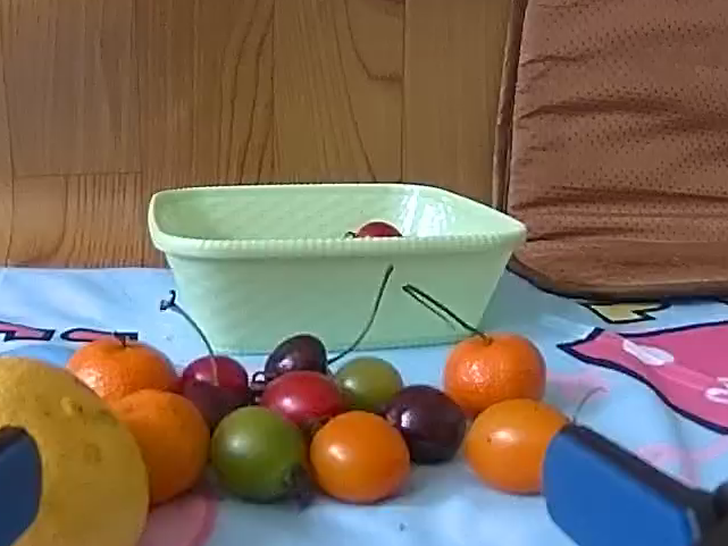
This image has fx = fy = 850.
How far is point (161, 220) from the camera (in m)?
0.443
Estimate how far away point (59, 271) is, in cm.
50.2
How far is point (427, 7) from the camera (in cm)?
55.7
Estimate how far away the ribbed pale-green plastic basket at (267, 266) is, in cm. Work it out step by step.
Physical span: about 15.1 cm
Edge pixels: (171, 270), (506, 265)
Span in pixels = sqrt((506 - 171)^2 + (270 - 265)^2) = 335 px
Distance = focal length * physical span / span in pixels = 850 * 15.1 / 335 = 38.3 cm
